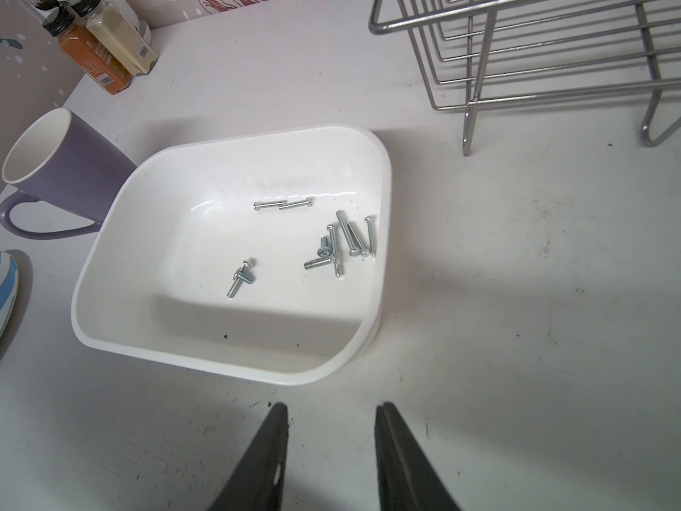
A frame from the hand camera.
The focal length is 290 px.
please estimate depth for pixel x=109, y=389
Approx. 25.3 centimetres
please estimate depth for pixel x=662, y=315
Approx. 16.8 centimetres
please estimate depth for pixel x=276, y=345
Approx. 22.3 centimetres
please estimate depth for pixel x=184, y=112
Approx. 39.1 centimetres
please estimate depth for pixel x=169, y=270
Approx. 28.4 centimetres
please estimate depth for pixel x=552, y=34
Approx. 25.9 centimetres
